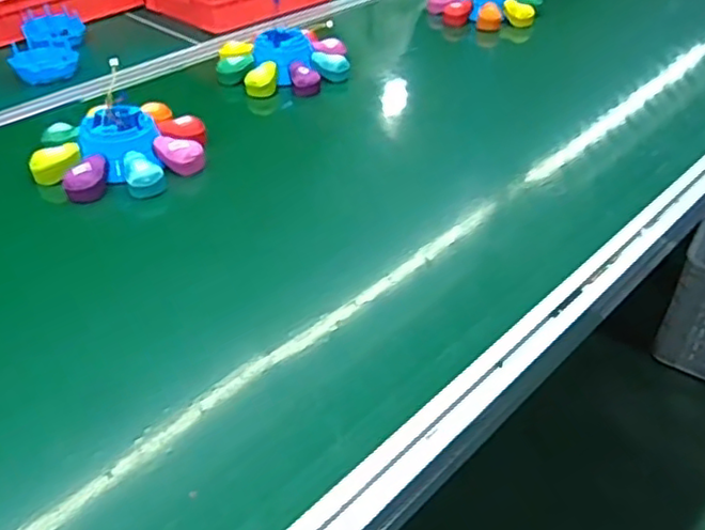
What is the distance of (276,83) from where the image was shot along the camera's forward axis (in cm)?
114.7

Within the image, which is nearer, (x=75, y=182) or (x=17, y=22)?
(x=75, y=182)

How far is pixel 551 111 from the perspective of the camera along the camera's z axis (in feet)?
5.177

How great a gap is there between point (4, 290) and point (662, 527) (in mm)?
1819

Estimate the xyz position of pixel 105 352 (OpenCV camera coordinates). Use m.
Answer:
(-0.729, 0.257, 1.970)

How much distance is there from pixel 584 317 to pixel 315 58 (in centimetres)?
71.0

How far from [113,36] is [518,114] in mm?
899

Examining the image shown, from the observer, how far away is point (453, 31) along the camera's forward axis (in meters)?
1.416

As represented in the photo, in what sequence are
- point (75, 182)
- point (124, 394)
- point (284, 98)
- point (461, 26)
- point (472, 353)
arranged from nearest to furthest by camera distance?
point (472, 353) < point (75, 182) < point (284, 98) < point (461, 26) < point (124, 394)

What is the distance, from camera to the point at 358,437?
1.848 ft

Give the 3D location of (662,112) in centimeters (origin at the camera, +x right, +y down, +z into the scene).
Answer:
(52.1, -25.5, 112.1)

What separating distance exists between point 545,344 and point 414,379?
0.460ft

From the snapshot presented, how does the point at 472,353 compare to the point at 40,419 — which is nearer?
the point at 472,353

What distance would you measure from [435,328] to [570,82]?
1201mm

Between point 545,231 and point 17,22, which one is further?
point 17,22

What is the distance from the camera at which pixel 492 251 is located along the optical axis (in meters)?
0.758

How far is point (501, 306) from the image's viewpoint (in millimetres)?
687

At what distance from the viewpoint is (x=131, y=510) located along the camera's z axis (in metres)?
0.515

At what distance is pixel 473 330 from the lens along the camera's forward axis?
0.667 metres

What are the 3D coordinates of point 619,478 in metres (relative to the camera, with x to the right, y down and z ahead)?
(0.599, 0.479, 1.502)

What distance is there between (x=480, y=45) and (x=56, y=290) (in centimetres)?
134.6

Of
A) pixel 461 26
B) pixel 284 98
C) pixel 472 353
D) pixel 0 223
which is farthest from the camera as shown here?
pixel 0 223

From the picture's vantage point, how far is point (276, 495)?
524 millimetres
